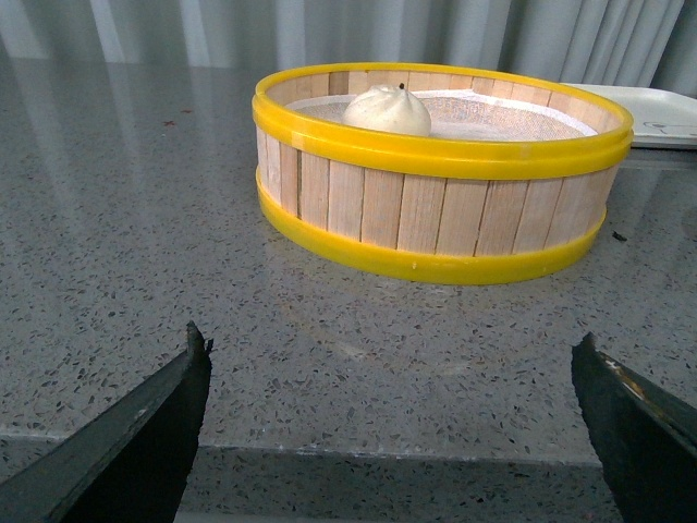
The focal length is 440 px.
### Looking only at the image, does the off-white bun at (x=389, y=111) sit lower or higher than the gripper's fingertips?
In the image, the off-white bun at (x=389, y=111) appears higher than the gripper's fingertips.

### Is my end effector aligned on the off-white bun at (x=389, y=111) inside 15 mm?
no

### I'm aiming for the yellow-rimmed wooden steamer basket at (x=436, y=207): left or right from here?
I'm going with right.

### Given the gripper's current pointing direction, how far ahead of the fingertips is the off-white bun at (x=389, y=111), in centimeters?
Still 19.5 cm.

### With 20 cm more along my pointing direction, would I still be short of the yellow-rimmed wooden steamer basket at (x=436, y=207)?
no

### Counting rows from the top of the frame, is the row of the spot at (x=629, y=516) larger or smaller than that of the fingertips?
The row number is larger for the spot at (x=629, y=516).

